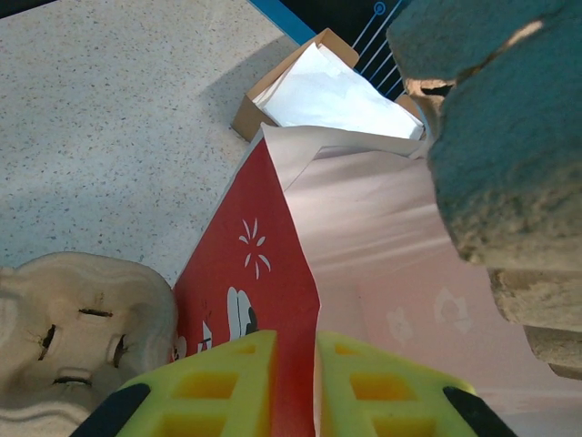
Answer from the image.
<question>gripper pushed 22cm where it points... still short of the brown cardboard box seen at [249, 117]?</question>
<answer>Yes</answer>
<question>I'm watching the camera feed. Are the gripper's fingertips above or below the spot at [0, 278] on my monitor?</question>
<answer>The gripper's fingertips appear below the spot at [0, 278] in the 2D image.</answer>
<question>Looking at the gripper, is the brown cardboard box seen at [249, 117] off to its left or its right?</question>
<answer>The answer is left.</answer>
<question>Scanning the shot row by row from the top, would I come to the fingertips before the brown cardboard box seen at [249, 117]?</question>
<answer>No.</answer>
